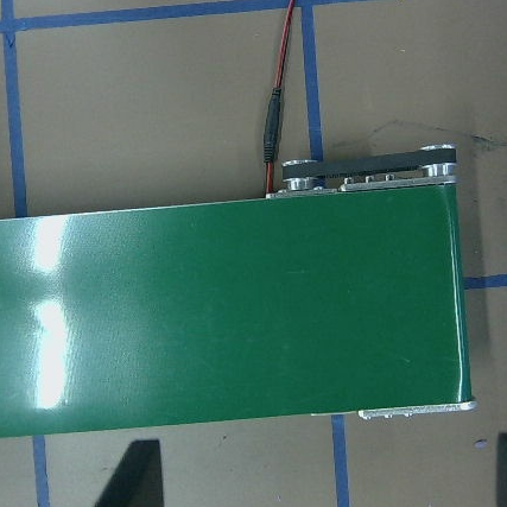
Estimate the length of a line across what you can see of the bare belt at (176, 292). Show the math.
Physical span ≈ 14.9 cm
Edges: (169, 208), (187, 422)
Span in the image = √((187 − 169)² + (422 − 208)²) = 215 px
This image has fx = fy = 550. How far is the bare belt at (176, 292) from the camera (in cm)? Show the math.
Distance from the camera = focal length × physical span / span in the image = 550 × 14.9 / 215 = 38.1 cm
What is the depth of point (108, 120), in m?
0.44
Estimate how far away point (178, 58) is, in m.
0.44
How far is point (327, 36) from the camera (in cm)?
44.4
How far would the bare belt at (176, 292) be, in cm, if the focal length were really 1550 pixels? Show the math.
Distance from the camera = focal length × physical span / span in the image = 1550 × 14.9 / 215 = 107.4 cm
